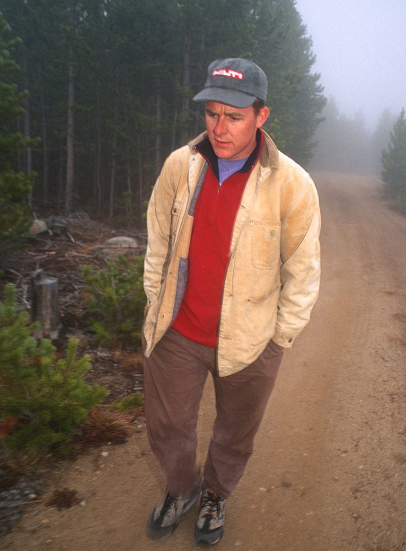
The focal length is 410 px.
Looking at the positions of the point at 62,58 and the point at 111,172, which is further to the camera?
the point at 111,172

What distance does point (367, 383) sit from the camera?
159 inches

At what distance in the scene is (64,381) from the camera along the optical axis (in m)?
2.61

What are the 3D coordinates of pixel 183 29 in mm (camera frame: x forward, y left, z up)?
(11489, 509, 6543)

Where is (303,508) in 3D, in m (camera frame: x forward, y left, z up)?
(2.38, -0.62, -1.43)

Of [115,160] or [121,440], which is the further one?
[115,160]

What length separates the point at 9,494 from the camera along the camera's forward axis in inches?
93.5

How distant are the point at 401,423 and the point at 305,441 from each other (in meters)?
0.93

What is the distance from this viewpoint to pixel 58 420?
2661 millimetres

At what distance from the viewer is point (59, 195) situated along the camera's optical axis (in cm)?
2015

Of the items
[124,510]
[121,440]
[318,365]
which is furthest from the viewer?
[318,365]

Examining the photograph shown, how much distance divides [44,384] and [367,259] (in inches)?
339

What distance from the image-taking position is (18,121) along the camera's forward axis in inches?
732

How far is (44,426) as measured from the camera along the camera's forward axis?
2607 millimetres

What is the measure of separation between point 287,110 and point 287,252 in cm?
1455

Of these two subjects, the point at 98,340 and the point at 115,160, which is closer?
the point at 98,340

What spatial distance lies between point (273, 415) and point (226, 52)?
391 inches

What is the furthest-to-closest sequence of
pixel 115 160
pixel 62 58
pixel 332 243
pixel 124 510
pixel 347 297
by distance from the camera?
1. pixel 115 160
2. pixel 62 58
3. pixel 332 243
4. pixel 347 297
5. pixel 124 510

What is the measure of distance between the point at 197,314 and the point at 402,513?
1.81m

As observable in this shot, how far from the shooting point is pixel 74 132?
18782 millimetres

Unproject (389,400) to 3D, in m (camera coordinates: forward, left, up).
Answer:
(3.71, -1.77, -1.18)

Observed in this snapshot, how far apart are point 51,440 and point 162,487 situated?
0.77m

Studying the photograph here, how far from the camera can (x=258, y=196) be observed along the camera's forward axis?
1.84 meters
